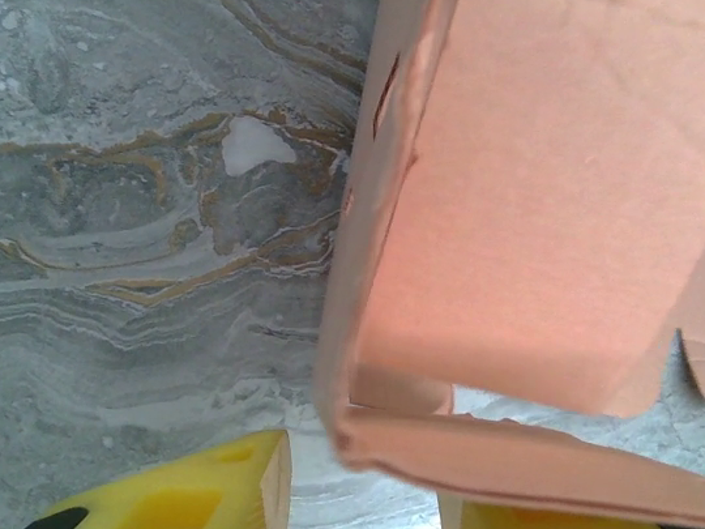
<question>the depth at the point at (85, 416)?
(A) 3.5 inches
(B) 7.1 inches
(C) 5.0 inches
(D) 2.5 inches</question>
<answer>C</answer>
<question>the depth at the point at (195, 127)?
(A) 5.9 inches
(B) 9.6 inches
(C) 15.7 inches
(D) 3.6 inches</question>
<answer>A</answer>
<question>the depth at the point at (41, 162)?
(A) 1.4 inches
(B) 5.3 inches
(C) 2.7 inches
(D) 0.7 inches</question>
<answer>B</answer>
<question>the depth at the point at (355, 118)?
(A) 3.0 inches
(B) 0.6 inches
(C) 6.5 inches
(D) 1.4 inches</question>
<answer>C</answer>
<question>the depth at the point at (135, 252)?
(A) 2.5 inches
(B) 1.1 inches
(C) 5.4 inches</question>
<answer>C</answer>
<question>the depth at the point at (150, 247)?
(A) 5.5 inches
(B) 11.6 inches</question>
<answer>A</answer>
